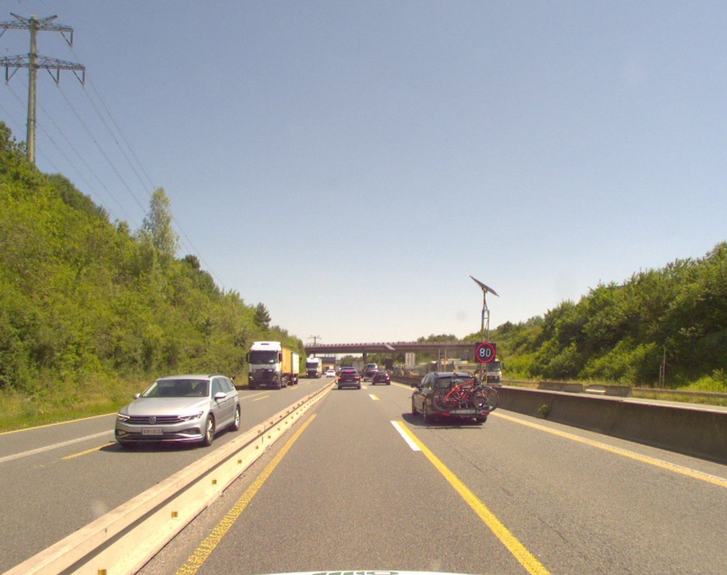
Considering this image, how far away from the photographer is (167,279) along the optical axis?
51.1 m

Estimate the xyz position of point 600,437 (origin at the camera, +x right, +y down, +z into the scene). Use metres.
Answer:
(5.07, 3.19, 11.45)

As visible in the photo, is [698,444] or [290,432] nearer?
[698,444]

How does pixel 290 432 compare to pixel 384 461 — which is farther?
pixel 290 432

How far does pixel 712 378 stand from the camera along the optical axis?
41.3 metres

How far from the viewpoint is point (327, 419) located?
54.2ft

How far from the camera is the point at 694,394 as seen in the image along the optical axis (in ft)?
125

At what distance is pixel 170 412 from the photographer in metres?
11.2

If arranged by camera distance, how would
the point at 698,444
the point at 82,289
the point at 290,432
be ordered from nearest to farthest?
the point at 698,444
the point at 290,432
the point at 82,289

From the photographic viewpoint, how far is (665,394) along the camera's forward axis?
41.5m

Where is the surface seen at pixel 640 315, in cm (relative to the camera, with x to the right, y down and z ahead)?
(3421, 375, 6854)

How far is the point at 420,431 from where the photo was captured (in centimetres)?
1301

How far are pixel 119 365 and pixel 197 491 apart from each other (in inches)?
1057

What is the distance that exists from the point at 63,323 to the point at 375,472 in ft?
65.7

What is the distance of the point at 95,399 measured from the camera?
2313cm

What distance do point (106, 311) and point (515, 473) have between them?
28485mm

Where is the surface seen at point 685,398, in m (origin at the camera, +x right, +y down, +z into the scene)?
(22.94, 7.93, 38.74)

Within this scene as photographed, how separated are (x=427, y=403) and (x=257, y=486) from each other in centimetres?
736

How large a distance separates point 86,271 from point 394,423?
2347 centimetres

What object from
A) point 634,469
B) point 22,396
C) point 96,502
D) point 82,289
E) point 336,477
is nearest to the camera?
point 96,502

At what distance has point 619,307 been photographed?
6865cm

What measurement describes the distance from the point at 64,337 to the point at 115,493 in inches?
781

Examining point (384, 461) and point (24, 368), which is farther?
point (24, 368)
